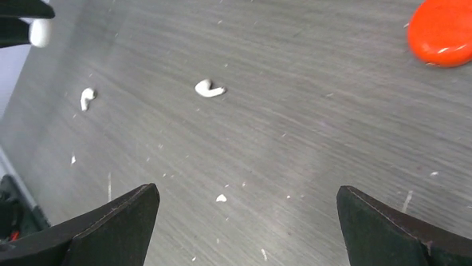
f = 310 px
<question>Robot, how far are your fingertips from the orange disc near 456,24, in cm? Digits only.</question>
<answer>16.2</answer>
